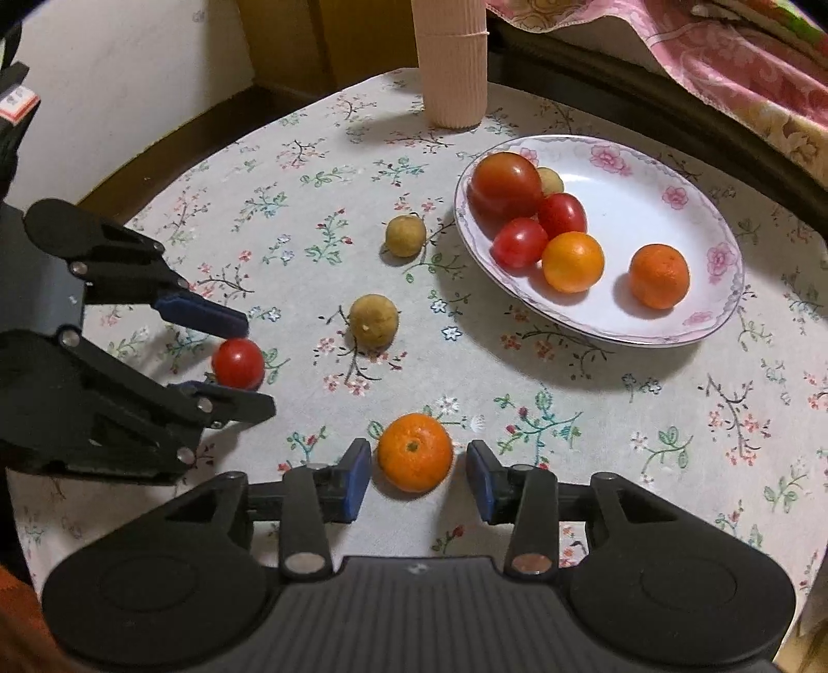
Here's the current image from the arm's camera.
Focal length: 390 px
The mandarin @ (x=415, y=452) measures 1.2 inches across.
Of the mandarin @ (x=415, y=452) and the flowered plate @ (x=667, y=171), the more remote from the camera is the flowered plate.
